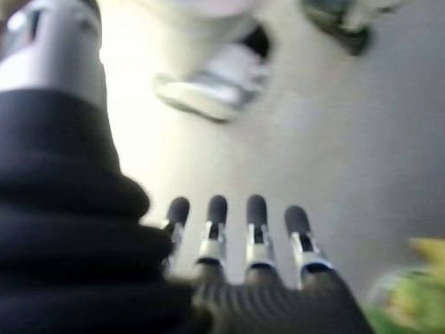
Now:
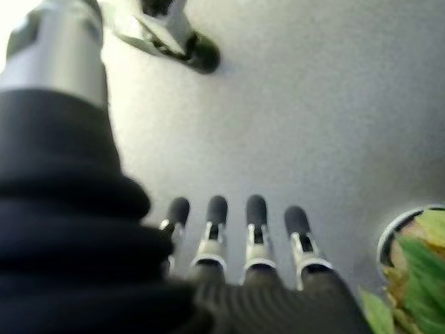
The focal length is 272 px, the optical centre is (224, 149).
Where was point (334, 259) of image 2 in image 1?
hidden
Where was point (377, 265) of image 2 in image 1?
hidden
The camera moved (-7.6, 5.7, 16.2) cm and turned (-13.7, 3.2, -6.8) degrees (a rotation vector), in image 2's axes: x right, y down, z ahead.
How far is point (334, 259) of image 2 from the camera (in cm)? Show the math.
Match in image 1: hidden, so can't triangulate
Depth by eye ≈ 56.8 cm
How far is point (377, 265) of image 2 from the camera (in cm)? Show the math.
Match in image 1: hidden, so can't triangulate
Depth by eye ≈ 59.4 cm
